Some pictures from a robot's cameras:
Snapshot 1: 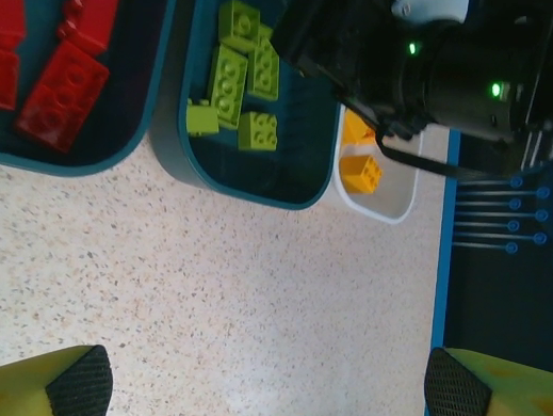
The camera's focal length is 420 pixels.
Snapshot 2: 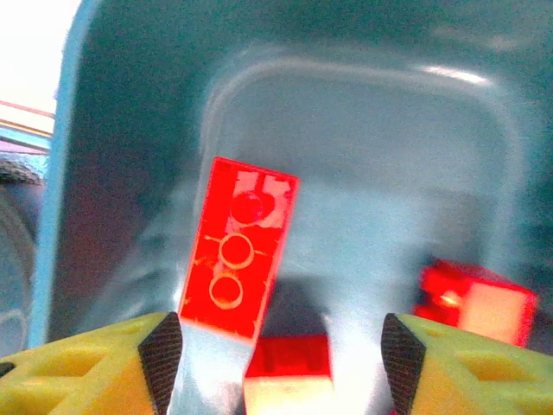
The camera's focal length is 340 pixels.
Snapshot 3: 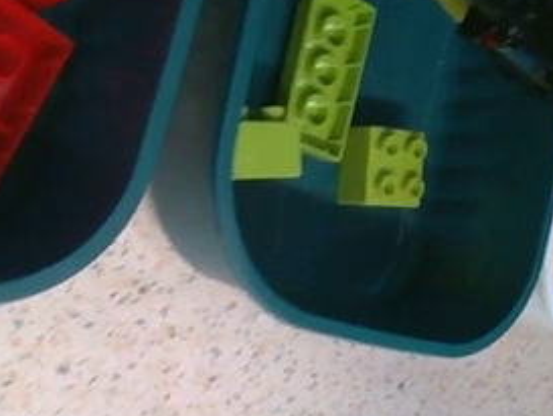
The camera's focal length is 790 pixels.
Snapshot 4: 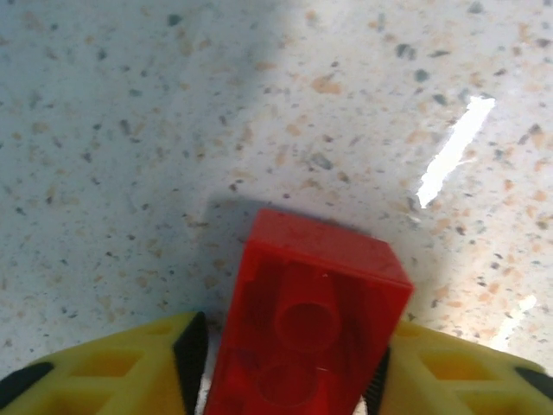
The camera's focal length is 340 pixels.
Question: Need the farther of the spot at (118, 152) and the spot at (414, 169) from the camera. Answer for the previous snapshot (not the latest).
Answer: The spot at (414, 169)

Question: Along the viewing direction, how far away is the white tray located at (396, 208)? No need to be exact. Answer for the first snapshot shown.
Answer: 49 centimetres

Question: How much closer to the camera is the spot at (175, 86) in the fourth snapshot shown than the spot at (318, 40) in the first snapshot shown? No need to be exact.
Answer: 20 centimetres

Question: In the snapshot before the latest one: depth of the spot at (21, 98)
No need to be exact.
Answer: 23 centimetres

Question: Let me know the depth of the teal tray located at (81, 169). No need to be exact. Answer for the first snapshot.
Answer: 22 centimetres

